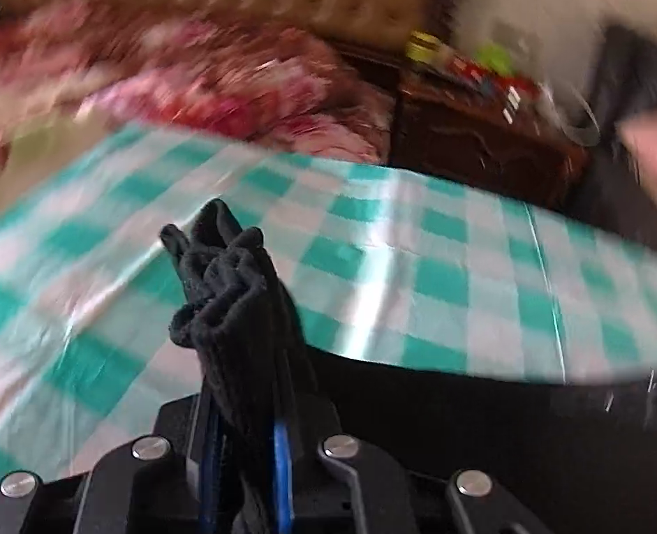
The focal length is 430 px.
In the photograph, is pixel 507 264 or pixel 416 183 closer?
pixel 507 264

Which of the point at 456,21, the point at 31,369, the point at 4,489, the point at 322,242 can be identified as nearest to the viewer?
the point at 4,489

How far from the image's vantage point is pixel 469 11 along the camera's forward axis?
122.7cm

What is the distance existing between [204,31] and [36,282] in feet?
3.418

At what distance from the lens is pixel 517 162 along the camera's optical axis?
1.079 meters

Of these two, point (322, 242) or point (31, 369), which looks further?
point (322, 242)

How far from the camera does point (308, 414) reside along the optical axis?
9.0cm

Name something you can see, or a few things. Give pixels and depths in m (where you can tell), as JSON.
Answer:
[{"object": "floral quilt", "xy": [195, 79], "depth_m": 0.798}, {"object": "dark wooden nightstand", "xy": [481, 135], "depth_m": 1.060}, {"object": "black pants", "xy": [244, 331]}, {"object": "green-and-white checked sheet", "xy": [390, 233], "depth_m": 0.473}]

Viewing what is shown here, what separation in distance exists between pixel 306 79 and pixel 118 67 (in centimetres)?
45.9

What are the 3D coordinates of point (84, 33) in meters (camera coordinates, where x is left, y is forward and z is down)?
(0.707, 0.999, -0.718)

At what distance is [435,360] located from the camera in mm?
335

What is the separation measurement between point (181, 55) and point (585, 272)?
3.335ft

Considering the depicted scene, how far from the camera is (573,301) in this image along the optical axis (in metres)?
0.438

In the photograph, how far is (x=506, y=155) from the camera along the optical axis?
1075mm

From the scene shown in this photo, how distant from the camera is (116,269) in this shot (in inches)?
13.13

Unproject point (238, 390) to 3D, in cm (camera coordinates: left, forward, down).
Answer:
(2.0, 9.4, 2.8)

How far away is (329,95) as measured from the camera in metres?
1.031
